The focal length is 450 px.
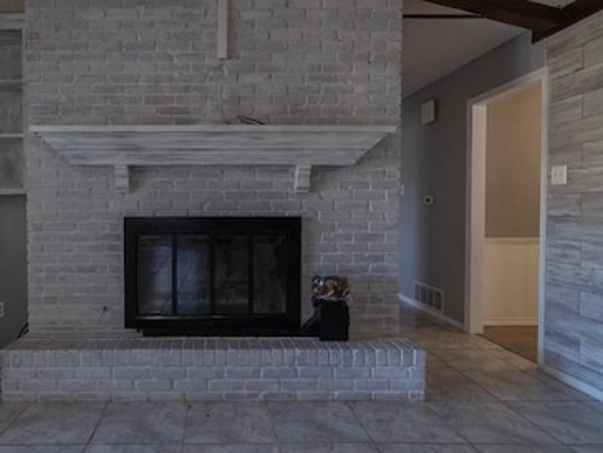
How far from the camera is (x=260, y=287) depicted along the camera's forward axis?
2.91 m

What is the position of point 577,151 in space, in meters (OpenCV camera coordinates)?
(1.63, -0.47, 3.10)

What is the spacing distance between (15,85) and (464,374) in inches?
142

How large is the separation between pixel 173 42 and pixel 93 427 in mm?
2291

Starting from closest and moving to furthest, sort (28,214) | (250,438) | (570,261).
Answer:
1. (250,438)
2. (28,214)
3. (570,261)

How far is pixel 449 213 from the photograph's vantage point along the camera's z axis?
4546mm

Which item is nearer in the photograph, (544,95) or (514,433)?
(514,433)

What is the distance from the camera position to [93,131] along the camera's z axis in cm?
237

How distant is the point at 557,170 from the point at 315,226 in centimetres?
160

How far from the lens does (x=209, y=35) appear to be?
9.03 ft

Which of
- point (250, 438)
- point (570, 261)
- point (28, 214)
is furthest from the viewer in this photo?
point (570, 261)

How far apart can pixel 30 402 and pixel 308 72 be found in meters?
2.62

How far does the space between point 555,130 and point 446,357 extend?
1721 mm

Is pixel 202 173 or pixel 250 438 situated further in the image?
pixel 202 173

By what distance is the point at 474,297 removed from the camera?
4.28m

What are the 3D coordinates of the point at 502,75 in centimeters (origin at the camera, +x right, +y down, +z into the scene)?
(151, -119, 380)

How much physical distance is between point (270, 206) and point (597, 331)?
2003 mm

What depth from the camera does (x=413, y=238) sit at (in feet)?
17.3

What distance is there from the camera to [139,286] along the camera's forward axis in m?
2.74

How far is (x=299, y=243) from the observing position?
2.91 metres

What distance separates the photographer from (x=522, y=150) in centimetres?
457

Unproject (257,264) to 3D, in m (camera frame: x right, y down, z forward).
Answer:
(-0.31, 0.24, 2.90)
